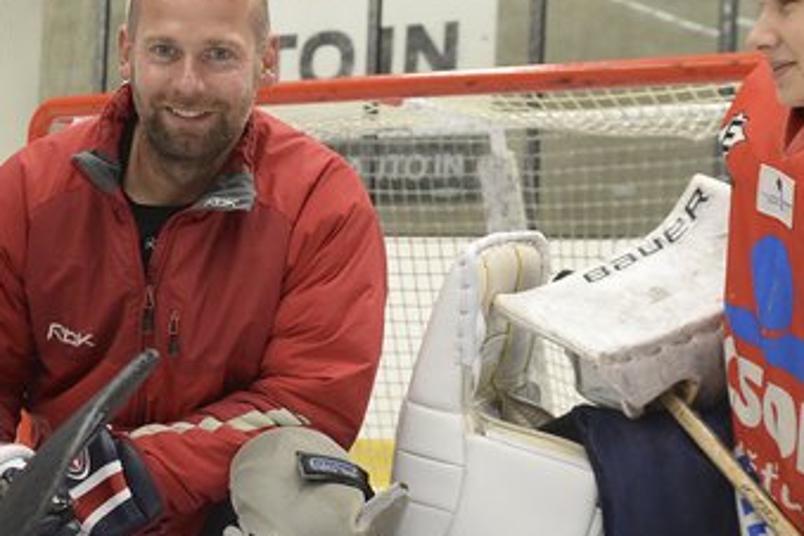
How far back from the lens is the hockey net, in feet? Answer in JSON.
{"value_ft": 14.6}
